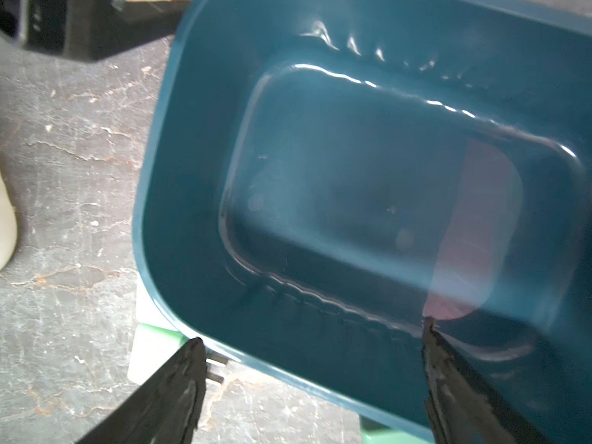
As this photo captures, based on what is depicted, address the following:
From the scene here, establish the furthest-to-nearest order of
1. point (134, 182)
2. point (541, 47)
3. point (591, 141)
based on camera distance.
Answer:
point (134, 182), point (591, 141), point (541, 47)

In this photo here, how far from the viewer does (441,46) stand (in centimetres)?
12.3

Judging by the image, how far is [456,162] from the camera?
15.6 centimetres

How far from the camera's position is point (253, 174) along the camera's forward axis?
179 mm

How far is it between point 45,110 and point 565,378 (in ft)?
1.223

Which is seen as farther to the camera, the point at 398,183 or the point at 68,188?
the point at 68,188

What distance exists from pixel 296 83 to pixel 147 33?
0.281ft

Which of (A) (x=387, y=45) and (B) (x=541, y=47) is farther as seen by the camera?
(A) (x=387, y=45)

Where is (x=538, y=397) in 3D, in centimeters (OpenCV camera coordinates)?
(12.6, 8.5, 12.7)

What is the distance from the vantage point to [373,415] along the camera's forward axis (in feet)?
0.359

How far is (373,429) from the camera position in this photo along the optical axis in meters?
0.156

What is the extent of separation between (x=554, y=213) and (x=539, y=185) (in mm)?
18

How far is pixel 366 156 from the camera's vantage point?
165mm

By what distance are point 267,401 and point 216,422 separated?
4.4 cm

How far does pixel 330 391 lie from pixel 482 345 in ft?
0.382

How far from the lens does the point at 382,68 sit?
155 mm

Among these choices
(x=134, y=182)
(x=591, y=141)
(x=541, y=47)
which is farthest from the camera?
(x=134, y=182)

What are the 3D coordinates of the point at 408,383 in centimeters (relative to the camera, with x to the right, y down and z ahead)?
(5.7, 7.6, 12.7)

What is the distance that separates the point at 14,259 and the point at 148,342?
0.475 ft

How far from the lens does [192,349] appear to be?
8.8cm

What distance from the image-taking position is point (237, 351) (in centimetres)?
11.7

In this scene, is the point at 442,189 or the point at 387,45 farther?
the point at 442,189

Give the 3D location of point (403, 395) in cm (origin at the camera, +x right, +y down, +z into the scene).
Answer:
(5.1, 7.6, 11.9)
